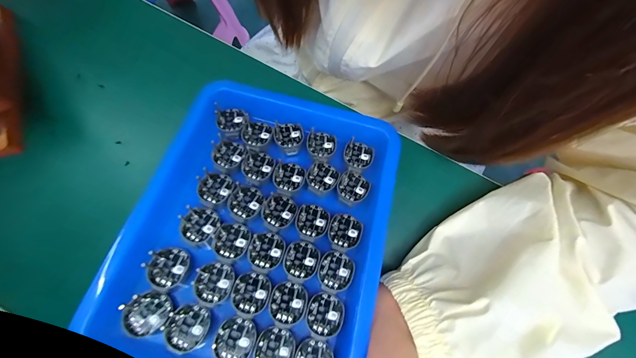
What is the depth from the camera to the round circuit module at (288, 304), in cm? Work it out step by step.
Opposite edges: (288, 281), (288, 327)
Real span across the line of sight ≈ 3.2 cm
Span in the image = 327 − 281 = 46 px
Focal length ≈ 290 px
Depth = focal length × real span / span in the image = 290 × 3.2 / 46 = 20.2 cm
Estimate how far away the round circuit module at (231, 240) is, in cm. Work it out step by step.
Opposite edges: (211, 242), (249, 242)
Real span across the line of sight ≈ 2.8 cm
Span in the image = 249 − 211 = 38 px
Depth = focal length × real span / span in the image = 290 × 2.8 / 38 = 21.4 cm
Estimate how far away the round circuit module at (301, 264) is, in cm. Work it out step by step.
Opposite edges: (301, 240), (301, 283)
Real span across the line of sight ≈ 3.1 cm
Span in the image = 283 − 240 = 43 px
Depth = focal length × real span / span in the image = 290 × 3.1 / 43 = 20.9 cm
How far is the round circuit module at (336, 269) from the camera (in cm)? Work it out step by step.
Opposite edges: (334, 250), (334, 293)
Real span across the line of sight ≈ 3.1 cm
Span in the image = 293 − 250 = 43 px
Depth = focal length × real span / span in the image = 290 × 3.1 / 43 = 20.9 cm
